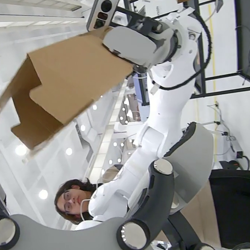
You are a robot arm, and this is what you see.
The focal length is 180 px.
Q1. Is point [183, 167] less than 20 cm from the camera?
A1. yep

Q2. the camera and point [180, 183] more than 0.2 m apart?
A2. nope

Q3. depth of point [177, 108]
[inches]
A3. 19.1 in

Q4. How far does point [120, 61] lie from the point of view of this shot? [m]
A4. 0.198 m

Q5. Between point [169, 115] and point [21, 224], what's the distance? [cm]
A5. 47.3 cm

